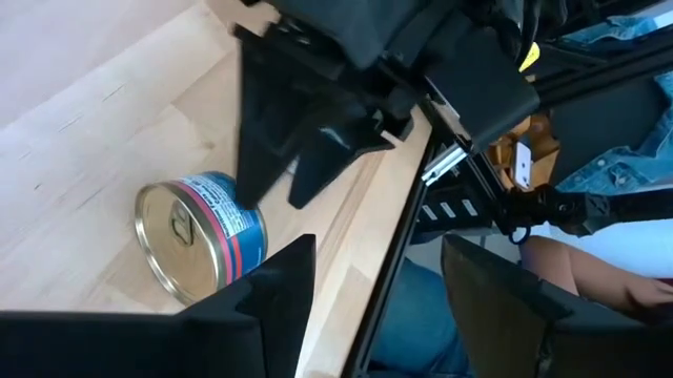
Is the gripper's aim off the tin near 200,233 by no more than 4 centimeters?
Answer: no
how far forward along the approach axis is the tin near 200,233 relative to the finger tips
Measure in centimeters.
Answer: approximately 7 centimeters
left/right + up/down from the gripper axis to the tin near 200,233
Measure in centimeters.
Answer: 9 centimeters to the left and 3 centimeters down
